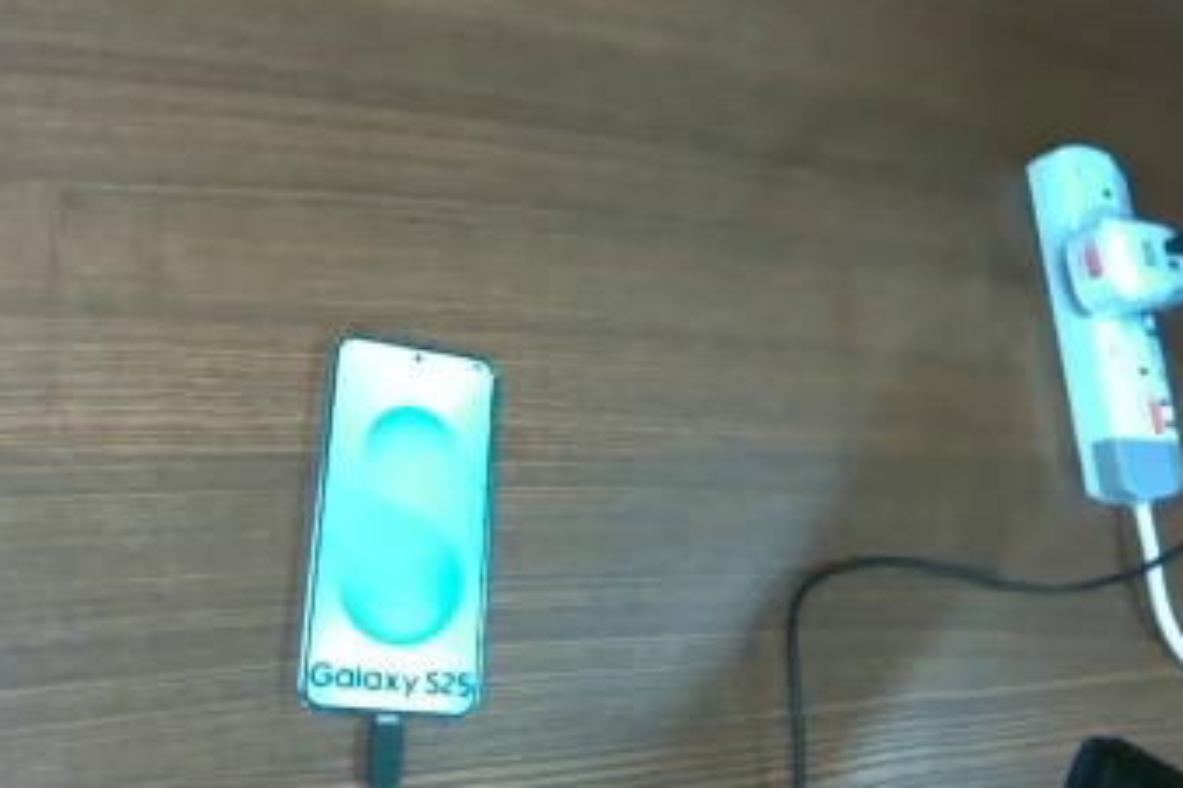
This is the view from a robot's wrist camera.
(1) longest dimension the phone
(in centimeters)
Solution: 14.1 centimeters
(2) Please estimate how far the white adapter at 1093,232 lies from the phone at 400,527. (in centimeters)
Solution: 41.9 centimeters
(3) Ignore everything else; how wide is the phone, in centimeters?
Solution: 6.8 centimeters
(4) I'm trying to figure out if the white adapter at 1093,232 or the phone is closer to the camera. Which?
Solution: the phone
